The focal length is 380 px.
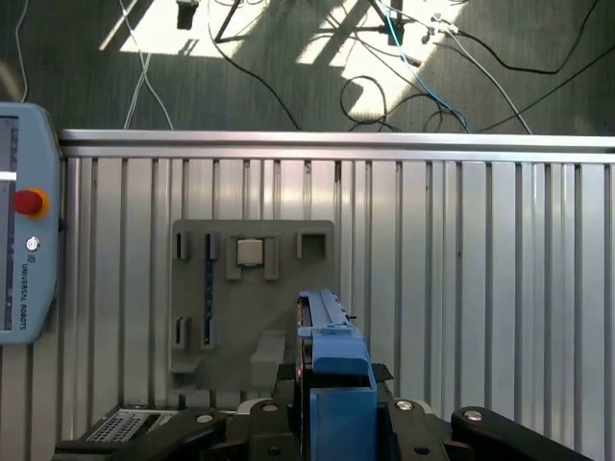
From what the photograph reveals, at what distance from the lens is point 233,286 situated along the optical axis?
0.485 metres

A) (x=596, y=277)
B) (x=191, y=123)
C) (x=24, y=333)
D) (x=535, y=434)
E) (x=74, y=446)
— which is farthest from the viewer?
(x=191, y=123)

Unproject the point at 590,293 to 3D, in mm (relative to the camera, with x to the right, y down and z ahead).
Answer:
(379, 78, 501)

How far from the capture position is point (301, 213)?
49.9 cm

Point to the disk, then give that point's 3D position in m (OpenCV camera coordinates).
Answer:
(332,351), at (0.009, 0.040, 0.130)

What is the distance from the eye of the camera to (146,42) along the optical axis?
1.344 m

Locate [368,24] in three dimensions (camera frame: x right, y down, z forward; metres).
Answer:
(0.226, -0.753, 1.353)

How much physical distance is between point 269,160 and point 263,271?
14.4 cm

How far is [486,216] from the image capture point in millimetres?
503

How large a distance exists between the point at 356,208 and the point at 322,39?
42.42 inches

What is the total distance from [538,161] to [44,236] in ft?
2.090

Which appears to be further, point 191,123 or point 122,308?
point 191,123

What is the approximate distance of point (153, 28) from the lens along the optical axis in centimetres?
134.4

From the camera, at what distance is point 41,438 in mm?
489

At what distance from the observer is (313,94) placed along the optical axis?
1350mm

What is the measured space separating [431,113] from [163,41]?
989mm

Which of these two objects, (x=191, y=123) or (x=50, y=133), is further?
(x=191, y=123)

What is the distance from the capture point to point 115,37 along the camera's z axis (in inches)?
52.89
